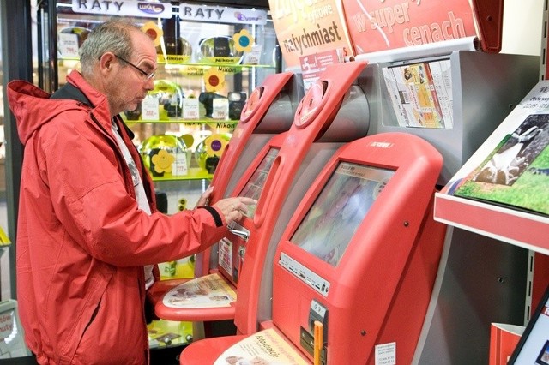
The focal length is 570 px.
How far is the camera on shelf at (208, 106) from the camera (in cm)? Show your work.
Endpoints: (221, 95), (205, 116)
Real size ≈ 19.0 cm
Size in pixels = √((221 - 205)² + (116 - 95)²) = 26 px
Distance from the camera = focal length · real size / size in pixels = 570 · 19.0 / 26 = 416.5 cm
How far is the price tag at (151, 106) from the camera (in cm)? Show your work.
Endpoints: (150, 95), (150, 121)
Real size ≈ 17.5 cm
Size in pixels = 121 - 95 = 26 px
Distance from the camera = focal length · real size / size in pixels = 570 · 17.5 / 26 = 383.7 cm
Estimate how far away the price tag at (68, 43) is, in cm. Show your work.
Endpoints: (68, 33), (68, 58)
Real size ≈ 15.8 cm
Size in pixels = 58 - 33 = 25 px
Distance from the camera = focal length · real size / size in pixels = 570 · 15.8 / 25 = 360.2 cm
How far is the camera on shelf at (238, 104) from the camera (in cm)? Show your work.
Endpoints: (237, 91), (237, 119)
Real size ≈ 20.4 cm
Size in pixels = 119 - 91 = 28 px
Distance from the camera = focal length · real size / size in pixels = 570 · 20.4 / 28 = 415.3 cm
